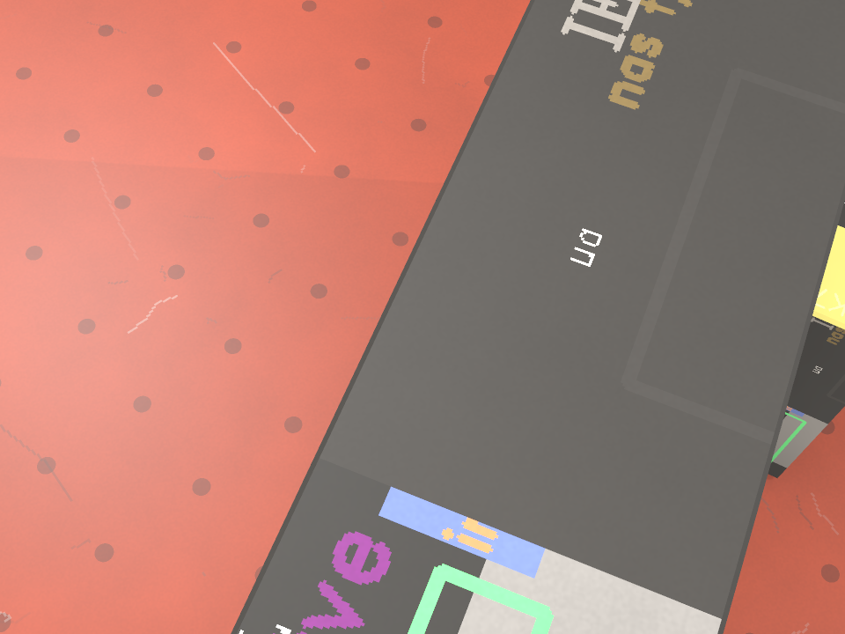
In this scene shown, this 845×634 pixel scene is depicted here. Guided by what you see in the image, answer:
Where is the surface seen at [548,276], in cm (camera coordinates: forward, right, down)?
(16.6, 1.8, -0.6)

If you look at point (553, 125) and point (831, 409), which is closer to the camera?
point (553, 125)

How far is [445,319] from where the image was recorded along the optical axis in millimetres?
162

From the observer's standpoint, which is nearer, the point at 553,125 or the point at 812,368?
the point at 553,125

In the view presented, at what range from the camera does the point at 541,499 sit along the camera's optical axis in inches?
5.95

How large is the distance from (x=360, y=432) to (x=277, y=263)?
0.648ft

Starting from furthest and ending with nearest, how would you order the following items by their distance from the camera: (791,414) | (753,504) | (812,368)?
(791,414), (812,368), (753,504)

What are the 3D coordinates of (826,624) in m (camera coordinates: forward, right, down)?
(0.305, 0.104, 0.079)

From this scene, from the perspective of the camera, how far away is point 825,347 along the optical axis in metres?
0.26

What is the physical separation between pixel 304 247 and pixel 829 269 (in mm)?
154

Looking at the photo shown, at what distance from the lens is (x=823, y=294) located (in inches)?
10.02

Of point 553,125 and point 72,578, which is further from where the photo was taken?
point 72,578

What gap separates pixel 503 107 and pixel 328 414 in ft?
0.53

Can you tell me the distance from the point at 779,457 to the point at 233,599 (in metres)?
0.15

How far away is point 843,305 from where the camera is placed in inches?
9.98

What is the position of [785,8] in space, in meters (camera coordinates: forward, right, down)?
(0.190, 0.058, -0.050)

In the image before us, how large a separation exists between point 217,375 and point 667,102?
0.18 m

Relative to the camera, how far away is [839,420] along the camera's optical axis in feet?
1.09

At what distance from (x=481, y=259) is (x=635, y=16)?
52 mm

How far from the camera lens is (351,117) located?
37.1 centimetres

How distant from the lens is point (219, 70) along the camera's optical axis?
0.38 meters

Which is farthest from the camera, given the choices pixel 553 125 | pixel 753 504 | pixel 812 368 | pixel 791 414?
pixel 791 414

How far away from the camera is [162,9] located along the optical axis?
1.271ft
